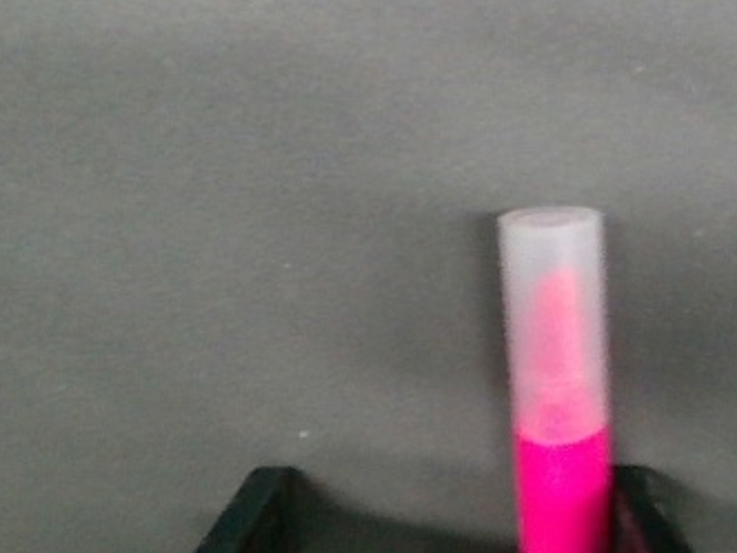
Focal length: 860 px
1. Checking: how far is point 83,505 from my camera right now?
0.164 meters
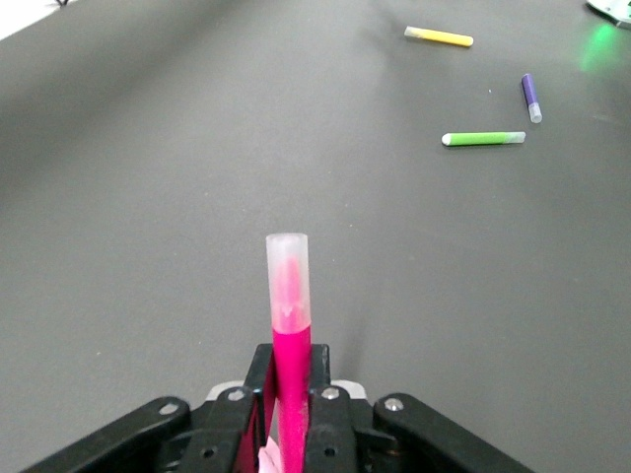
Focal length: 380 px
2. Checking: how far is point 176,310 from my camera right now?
0.321 meters
